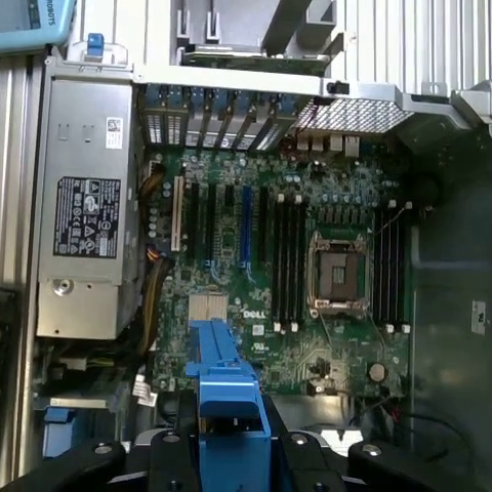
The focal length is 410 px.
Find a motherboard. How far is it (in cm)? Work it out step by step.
Pixel: (286, 241)
Edges: (278, 153), (281, 394)
Span in the image = sqrt((281 - 278)^2 + (394 - 153)^2) = 241 px
Actual span ≈ 28.6 cm
Distance = focal length * actual span / span in the image = 410 * 28.6 / 241 = 48.7 cm
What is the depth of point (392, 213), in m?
0.49
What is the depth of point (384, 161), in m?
0.49
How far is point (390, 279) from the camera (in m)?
0.48
